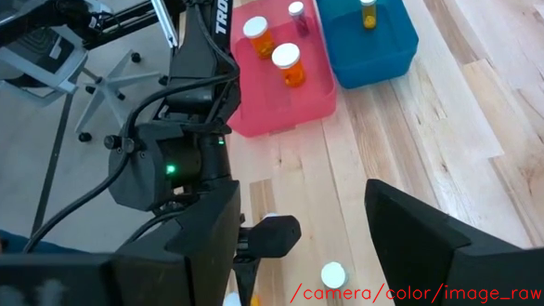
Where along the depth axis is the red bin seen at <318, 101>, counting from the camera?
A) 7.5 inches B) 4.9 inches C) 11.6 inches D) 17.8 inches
D)
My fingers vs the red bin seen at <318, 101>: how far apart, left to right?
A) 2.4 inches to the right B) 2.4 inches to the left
A)
